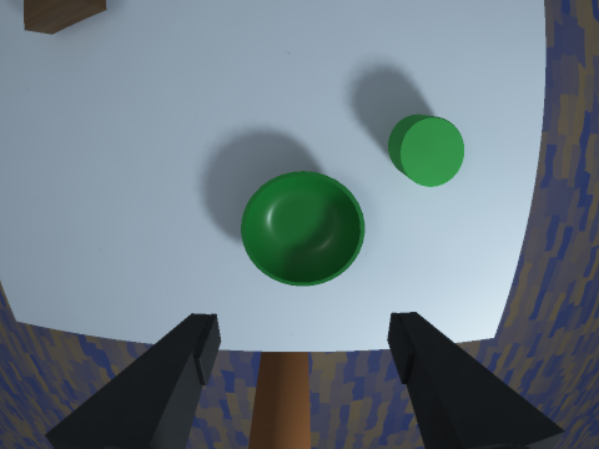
which farther the block at (58,14) or the spot at (320,357) = spot at (320,357)
3D dist the spot at (231,10) to the bowl at (302,228) (metres) = 0.161
the bowl at (302,228) depth value (metres) = 0.239
point-to-point distance the cylinder at (426,149)–the block at (58,14) (metres) = 0.265
the cylinder at (426,149)-the spot at (276,423) closer to camera = cylinder at (426,149)
